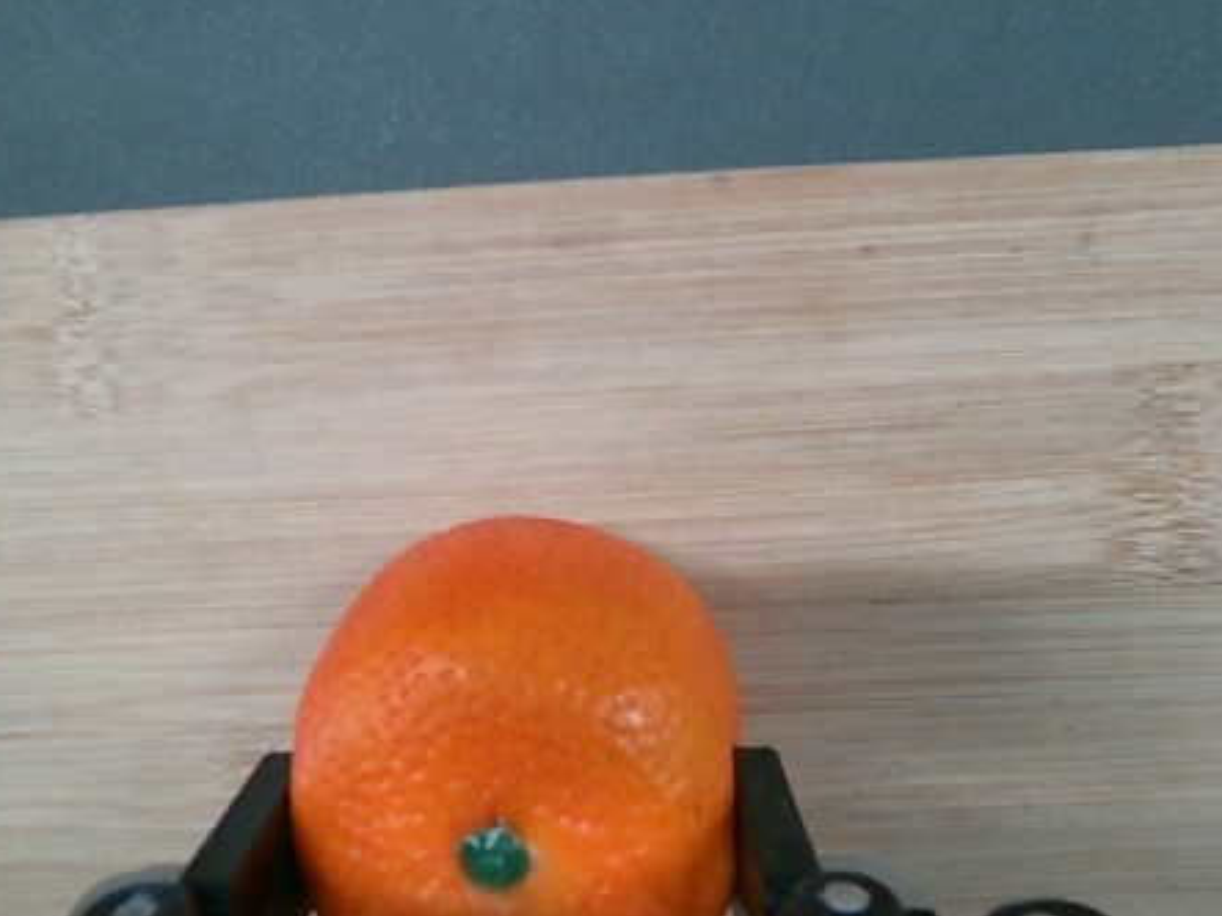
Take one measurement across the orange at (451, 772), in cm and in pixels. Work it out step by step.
Real size ≈ 5.7 cm
Endpoints: (294, 766), (732, 783)
Size in the image = √((732 − 294)² + (783 − 766)²) = 438 px
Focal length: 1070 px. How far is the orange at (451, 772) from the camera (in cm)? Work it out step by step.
Depth = focal length × real size / size in the image = 1070 × 5.7 / 438 = 13.9 cm
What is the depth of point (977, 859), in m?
0.184
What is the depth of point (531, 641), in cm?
13.4
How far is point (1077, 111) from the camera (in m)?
0.184
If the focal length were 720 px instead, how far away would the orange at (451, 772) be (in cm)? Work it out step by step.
Depth = focal length × real size / size in the image = 720 × 5.7 / 438 = 9.4 cm
